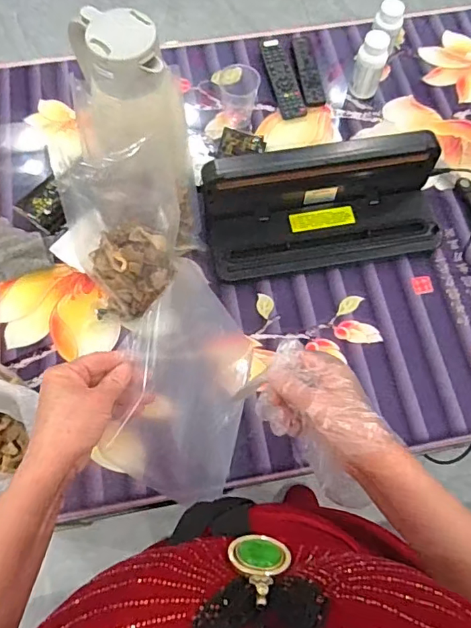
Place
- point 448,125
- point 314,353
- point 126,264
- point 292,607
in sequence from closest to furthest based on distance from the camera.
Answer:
point 292,607 < point 314,353 < point 126,264 < point 448,125

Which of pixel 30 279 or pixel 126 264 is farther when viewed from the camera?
pixel 30 279

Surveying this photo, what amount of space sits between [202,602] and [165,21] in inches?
81.99

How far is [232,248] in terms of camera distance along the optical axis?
0.750m

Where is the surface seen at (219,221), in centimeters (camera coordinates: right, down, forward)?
(-2.4, -14.1, 76.4)

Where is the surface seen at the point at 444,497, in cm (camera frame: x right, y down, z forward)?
(16.3, 14.3, 39.0)

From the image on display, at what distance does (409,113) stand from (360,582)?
819 mm

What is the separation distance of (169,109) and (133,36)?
9.3cm

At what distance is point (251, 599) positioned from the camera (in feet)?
0.820

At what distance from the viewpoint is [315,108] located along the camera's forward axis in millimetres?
859

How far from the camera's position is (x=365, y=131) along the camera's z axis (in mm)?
843

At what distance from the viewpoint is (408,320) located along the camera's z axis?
0.738m

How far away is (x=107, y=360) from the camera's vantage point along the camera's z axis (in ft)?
1.513

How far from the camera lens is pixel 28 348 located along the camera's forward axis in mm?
713

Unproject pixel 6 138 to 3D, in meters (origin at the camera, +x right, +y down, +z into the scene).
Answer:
(-0.387, -0.297, 0.845)

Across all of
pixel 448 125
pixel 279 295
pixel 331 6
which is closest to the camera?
pixel 279 295

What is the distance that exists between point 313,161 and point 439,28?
0.450 m

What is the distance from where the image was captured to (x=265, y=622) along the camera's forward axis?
23.9 cm

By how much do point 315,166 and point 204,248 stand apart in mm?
204

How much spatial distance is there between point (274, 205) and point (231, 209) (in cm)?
6.6

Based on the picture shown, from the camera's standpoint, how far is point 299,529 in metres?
0.401

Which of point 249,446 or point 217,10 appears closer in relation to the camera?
point 249,446

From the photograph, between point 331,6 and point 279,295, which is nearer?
point 279,295
